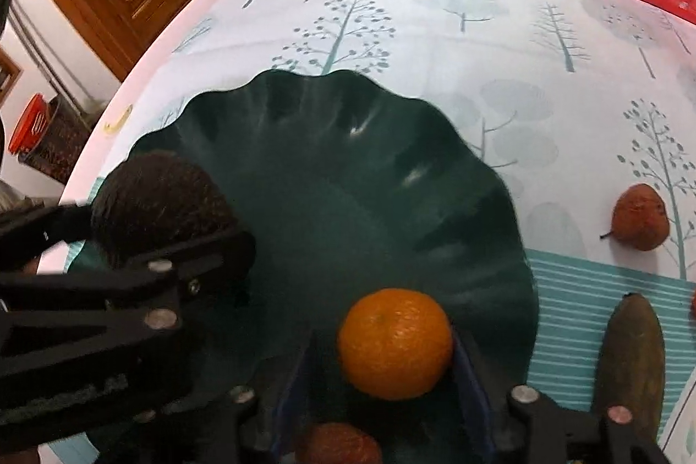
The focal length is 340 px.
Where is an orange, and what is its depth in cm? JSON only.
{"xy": [394, 342], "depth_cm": 9.8}
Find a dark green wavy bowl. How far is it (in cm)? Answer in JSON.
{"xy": [325, 149], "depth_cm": 15.6}
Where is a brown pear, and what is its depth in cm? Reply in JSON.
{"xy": [639, 218], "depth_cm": 11.7}
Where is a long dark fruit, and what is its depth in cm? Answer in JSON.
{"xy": [630, 359], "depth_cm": 9.8}
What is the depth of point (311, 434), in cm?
10.1
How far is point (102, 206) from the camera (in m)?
0.097
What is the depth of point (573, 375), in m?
0.120
